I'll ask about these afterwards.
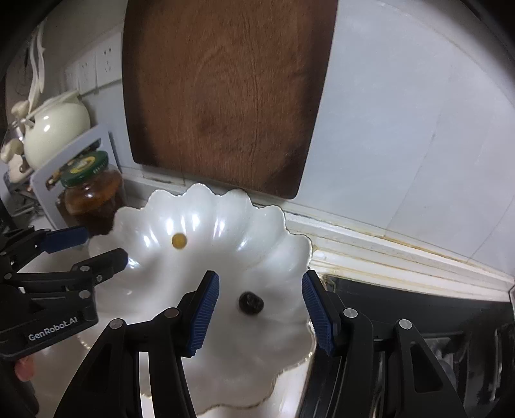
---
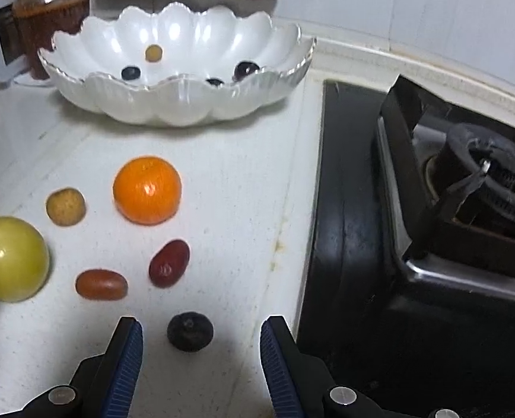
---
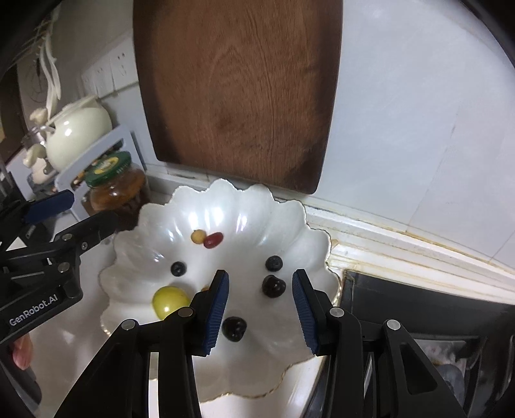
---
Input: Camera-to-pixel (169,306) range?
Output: About 186 mm.
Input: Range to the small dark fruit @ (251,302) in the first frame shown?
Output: It's roughly 212 mm from the lens.
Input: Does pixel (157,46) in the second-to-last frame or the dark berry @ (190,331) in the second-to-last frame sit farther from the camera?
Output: Pixel (157,46) in the second-to-last frame is the more distant one.
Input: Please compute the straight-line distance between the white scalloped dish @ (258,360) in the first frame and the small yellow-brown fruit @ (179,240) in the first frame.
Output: Roughly 193 mm.
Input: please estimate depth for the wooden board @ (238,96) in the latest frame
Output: 182 mm.
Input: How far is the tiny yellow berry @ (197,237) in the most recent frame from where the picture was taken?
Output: The camera is 288 mm from the tiny yellow berry @ (197,237) in the most recent frame.
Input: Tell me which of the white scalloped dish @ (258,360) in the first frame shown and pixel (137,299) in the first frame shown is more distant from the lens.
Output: I'd go with pixel (137,299) in the first frame shown.
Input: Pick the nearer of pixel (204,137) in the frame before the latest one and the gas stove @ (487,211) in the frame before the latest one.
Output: The gas stove @ (487,211) in the frame before the latest one is nearer.
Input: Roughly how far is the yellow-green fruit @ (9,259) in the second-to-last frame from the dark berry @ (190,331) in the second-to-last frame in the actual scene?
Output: Roughly 102 mm.
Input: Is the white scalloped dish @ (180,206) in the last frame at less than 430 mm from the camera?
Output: Yes.
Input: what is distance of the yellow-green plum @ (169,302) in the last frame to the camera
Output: That's 188 mm.
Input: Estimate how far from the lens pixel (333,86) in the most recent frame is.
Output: Close to 139 mm.
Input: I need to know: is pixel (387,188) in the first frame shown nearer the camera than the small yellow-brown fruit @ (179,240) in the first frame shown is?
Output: Yes.
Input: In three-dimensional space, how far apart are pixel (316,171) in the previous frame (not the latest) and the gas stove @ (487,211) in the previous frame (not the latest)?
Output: Just about 142 mm.
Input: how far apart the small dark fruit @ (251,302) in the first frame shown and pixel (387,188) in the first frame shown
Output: Estimated: 226 mm.
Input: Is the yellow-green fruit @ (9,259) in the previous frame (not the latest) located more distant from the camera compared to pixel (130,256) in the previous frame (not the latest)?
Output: No.
